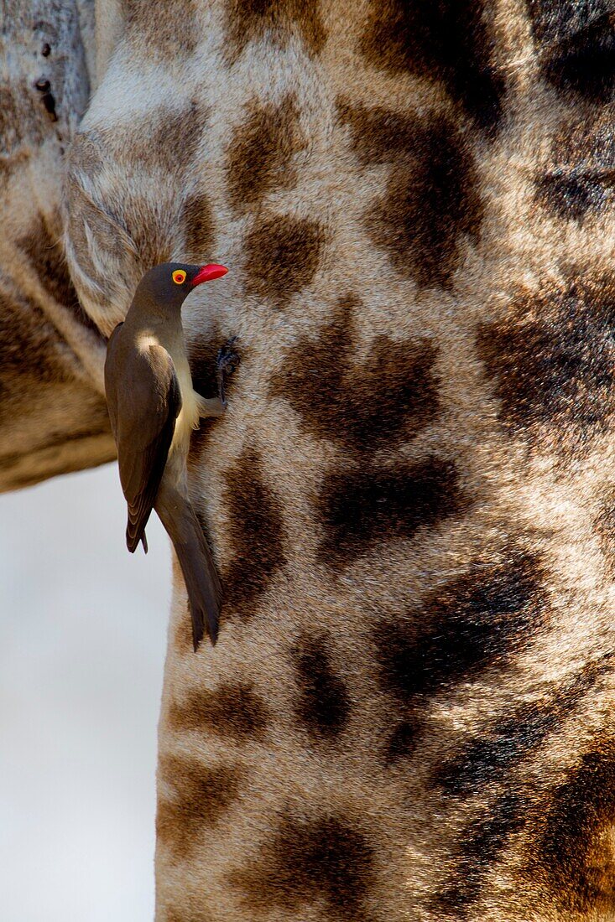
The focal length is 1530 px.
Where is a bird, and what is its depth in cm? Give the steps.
Position in the image: (165, 426)
Edge pixels: (152, 268), (195, 650)
Span in pixels = sqrt((195 - 152)^2 + (650 - 268)^2) = 384 px
Physical span: about 18.5 cm
Distance = focal length * physical span / span in pixels = 1530 * 18.5 / 384 = 73.7 cm
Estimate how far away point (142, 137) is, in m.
0.759
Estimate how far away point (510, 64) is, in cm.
68.5
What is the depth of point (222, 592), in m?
0.738
